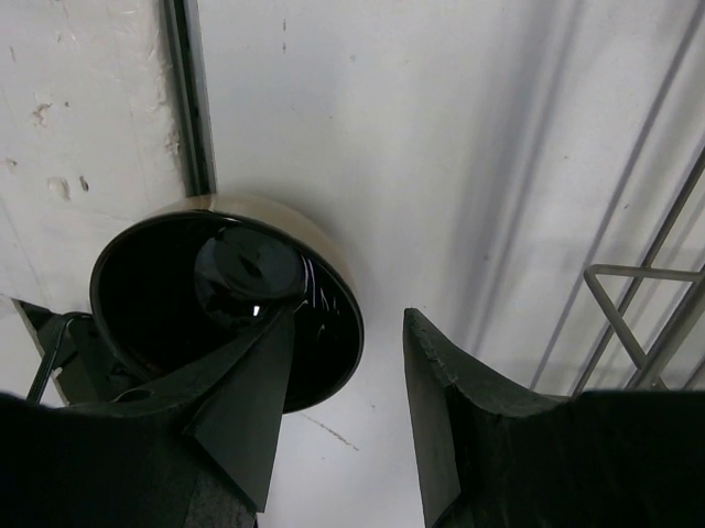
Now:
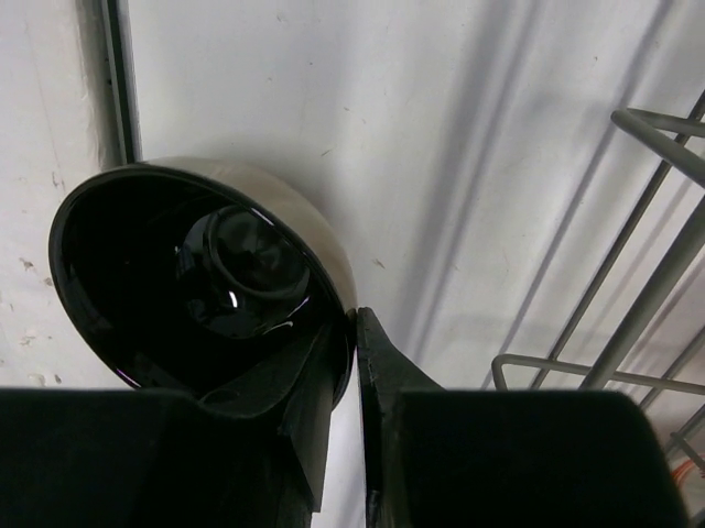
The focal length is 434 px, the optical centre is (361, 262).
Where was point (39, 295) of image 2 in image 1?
[44, 22]
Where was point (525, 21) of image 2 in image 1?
out of view
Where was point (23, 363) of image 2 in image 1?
[39, 160]
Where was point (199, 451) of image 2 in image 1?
on the gripper
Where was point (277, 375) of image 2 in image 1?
on the gripper
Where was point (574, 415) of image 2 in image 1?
on the gripper
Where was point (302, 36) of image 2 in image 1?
out of view
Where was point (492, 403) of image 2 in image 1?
on the gripper
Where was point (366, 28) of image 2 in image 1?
out of view
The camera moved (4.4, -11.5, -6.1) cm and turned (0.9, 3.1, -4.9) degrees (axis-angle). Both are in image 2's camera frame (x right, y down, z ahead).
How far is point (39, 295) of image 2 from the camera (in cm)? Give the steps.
In image 1: (44, 22)
Lens distortion: small
With the camera's turn undone = (44, 22) rotated by (-0.9, -3.1, 4.9) degrees = (32, -7)
Disparity in y = -7 − 295 = -302 px
Pixels from centre = -7 − 262 = -269 px
Depth = (focal length × move down − pixels from centre × move ahead) ÷ disparity = (434 × (-11.5) − (-269) × (-6.1)) ÷ (-302) = (-4991 − 1640.9) ÷ (-302) = -6631.9 ÷ (-302) = 22.0 cm
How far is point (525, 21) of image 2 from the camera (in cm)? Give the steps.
In image 1: out of view, so can't triangulate
Estimated depth ≈ 14.6 cm
